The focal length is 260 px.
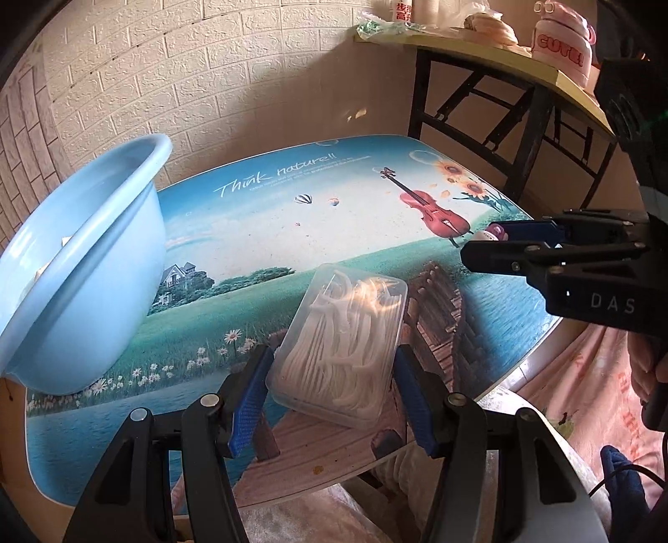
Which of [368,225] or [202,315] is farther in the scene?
[368,225]

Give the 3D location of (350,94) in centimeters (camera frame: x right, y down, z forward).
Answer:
(5.3, -56.8, 62.1)

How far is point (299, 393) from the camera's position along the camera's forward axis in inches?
4.03

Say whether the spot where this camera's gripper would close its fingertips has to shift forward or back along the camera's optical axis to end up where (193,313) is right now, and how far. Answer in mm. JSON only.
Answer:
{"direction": "forward", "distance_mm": 24}

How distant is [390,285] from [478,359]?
71mm

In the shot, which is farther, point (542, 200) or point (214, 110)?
point (542, 200)

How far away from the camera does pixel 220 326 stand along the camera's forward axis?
0.149 m

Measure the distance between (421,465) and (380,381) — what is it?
16.3 cm

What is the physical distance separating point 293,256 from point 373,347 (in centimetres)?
9.7

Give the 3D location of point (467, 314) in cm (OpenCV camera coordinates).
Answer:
(8.7, 2.0, 15.0)

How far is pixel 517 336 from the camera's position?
13.7 centimetres

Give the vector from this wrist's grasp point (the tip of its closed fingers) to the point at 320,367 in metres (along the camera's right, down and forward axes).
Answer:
(-0.005, 0.002, -0.021)

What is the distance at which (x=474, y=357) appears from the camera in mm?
131

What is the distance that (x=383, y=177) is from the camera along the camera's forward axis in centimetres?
26.3

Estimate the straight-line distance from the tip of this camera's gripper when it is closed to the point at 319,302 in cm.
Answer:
2.6

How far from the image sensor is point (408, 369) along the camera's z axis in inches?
3.66

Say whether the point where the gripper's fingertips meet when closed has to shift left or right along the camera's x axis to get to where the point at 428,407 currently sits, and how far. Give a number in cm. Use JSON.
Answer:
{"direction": "right", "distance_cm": 3.1}

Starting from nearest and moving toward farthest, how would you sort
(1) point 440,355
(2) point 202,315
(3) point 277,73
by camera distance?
(1) point 440,355
(2) point 202,315
(3) point 277,73

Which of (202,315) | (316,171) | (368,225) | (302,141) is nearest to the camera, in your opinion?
(202,315)

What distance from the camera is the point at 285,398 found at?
0.102 m

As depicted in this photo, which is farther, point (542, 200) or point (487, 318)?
point (542, 200)

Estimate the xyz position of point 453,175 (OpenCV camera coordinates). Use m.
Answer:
(0.151, -0.136, 0.277)

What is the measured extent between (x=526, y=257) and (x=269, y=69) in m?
0.726

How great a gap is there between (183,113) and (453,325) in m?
0.756

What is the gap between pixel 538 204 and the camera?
3.689ft

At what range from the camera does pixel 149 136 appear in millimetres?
150

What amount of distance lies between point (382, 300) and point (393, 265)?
53 mm
